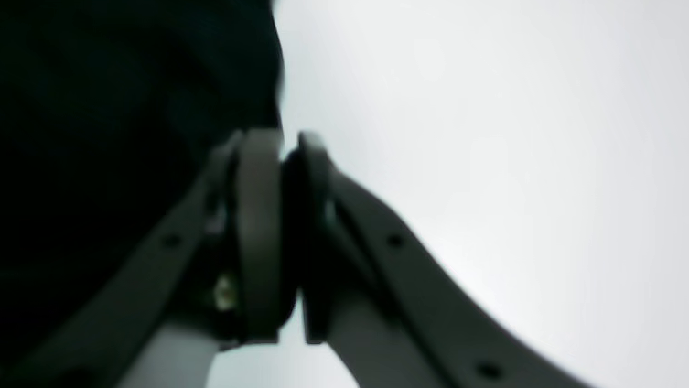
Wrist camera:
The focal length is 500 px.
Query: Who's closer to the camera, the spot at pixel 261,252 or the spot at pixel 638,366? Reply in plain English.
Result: The spot at pixel 261,252 and the spot at pixel 638,366 differ in depth, and the closer of them is the spot at pixel 261,252.
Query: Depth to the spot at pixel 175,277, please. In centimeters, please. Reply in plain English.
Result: The spot at pixel 175,277 has a depth from the camera of 7.2cm.
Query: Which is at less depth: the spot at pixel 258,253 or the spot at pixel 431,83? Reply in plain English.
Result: Measured from the camera, the closer of the spot at pixel 258,253 and the spot at pixel 431,83 is the spot at pixel 258,253.
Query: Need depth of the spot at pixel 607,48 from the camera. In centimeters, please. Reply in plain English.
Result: The distance from the camera to the spot at pixel 607,48 is 40.4cm.
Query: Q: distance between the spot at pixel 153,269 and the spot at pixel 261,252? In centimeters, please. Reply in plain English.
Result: The spot at pixel 153,269 and the spot at pixel 261,252 sit about 2.4cm from each other.
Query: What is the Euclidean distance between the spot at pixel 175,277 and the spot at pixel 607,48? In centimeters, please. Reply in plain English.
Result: The spot at pixel 607,48 lies at a distance from the spot at pixel 175,277 of about 41.7cm.
